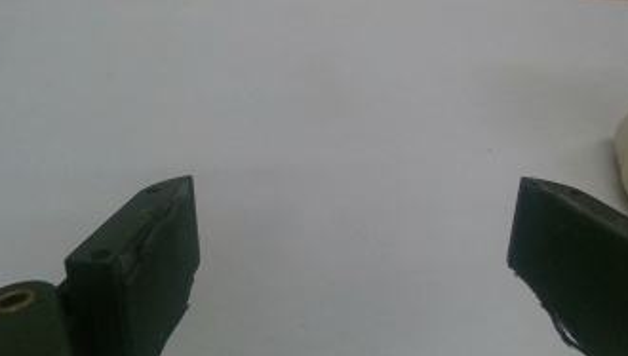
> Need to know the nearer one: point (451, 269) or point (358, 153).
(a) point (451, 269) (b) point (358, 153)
(a)
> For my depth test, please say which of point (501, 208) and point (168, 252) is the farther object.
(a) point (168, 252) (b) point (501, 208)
(b)
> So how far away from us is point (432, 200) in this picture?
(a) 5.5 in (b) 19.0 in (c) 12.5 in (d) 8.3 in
(d)
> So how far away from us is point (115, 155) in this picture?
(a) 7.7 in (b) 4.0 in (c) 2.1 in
(a)
